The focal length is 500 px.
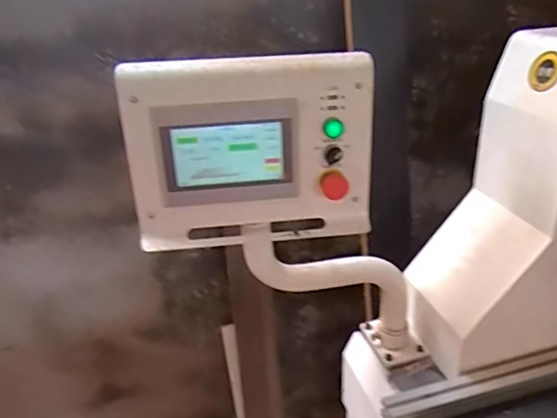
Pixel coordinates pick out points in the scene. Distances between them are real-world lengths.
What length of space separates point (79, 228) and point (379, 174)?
0.74 m

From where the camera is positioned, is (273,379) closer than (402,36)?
No

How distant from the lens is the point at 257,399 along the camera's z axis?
148.5cm

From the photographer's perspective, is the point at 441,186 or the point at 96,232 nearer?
the point at 96,232

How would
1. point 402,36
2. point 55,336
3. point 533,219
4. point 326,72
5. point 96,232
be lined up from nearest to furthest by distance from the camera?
point 326,72 < point 533,219 < point 402,36 < point 96,232 < point 55,336

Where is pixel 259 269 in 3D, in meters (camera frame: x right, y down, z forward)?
(-0.033, 0.104, 0.866)

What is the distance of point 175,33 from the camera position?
1.06m

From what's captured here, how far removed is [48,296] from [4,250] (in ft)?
0.62

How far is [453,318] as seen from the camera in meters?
0.86

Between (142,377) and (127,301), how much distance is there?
0.890 ft

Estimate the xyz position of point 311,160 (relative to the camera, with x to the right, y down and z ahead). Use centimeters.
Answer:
(4.9, -7.2, 74.2)

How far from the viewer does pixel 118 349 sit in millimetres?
1460

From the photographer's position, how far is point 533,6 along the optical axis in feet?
4.26

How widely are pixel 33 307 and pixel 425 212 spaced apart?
112.9cm

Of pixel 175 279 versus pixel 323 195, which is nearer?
pixel 323 195

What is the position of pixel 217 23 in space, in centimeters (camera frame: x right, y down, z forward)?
(-13.1, -39.5, 107.1)

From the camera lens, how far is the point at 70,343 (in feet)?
4.65

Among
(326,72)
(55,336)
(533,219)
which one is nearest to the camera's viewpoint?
(326,72)

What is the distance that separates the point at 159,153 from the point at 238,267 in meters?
0.67

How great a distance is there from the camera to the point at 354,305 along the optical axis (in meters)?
1.61

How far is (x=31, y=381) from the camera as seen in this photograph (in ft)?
4.74

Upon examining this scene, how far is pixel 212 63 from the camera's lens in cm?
68.4

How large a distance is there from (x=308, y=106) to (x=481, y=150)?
37.7cm
